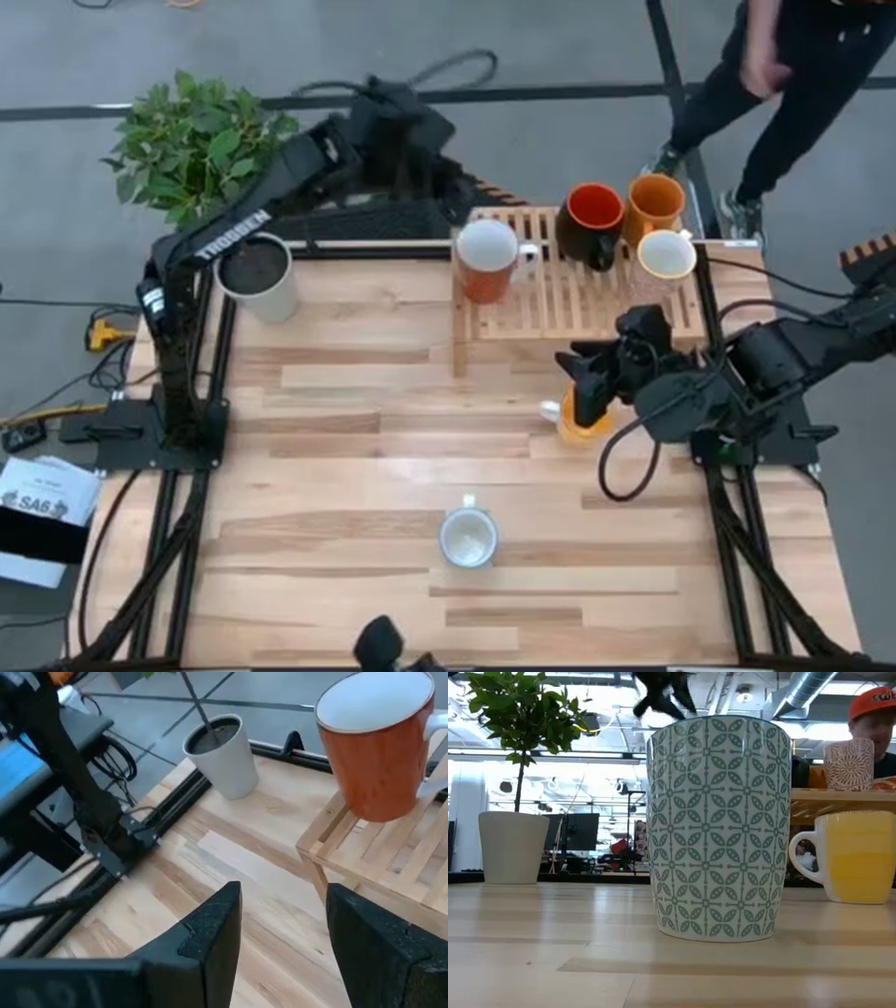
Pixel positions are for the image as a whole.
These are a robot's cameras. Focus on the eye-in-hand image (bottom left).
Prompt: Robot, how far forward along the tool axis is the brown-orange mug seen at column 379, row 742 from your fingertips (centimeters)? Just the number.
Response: 16.4

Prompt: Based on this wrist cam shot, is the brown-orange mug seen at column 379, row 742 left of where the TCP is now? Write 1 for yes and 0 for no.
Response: 0

